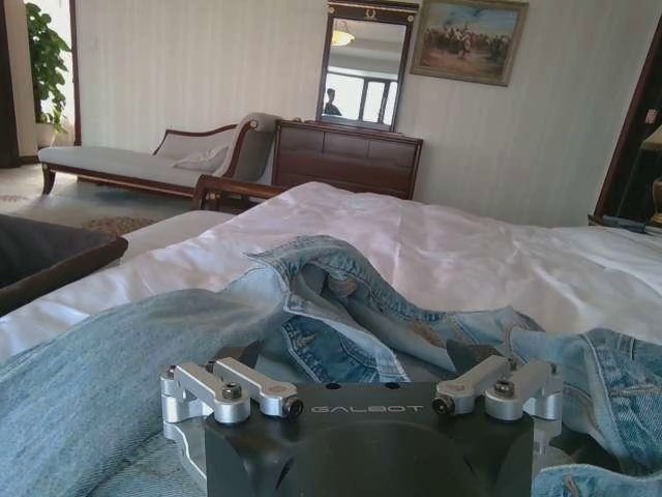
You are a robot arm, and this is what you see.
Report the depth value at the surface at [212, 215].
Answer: 175.2 centimetres, roughly.
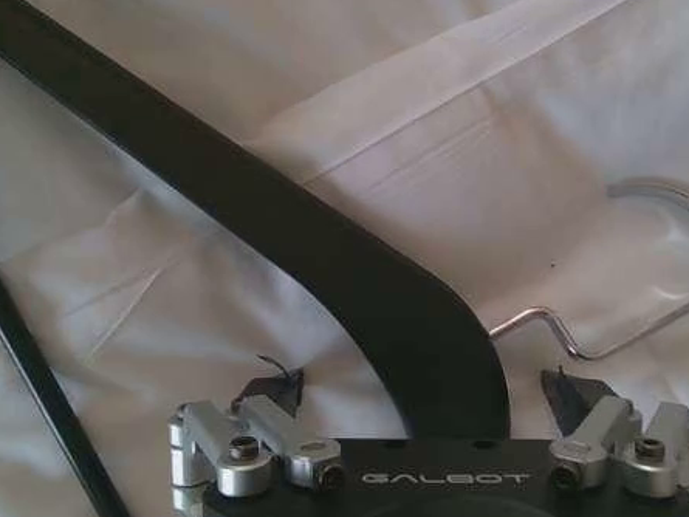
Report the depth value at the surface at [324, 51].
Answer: 21.3 centimetres, roughly.
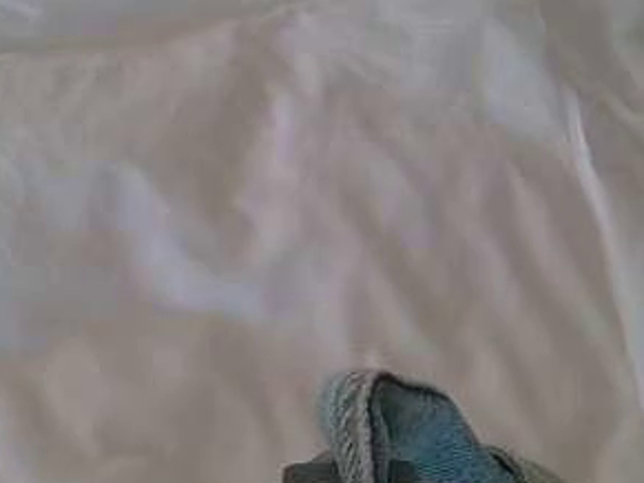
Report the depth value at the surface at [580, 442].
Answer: 41.4 centimetres, roughly.
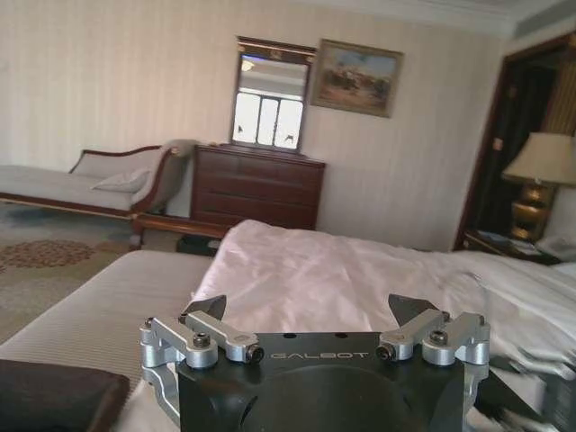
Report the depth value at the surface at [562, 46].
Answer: 267.1 centimetres, roughly.
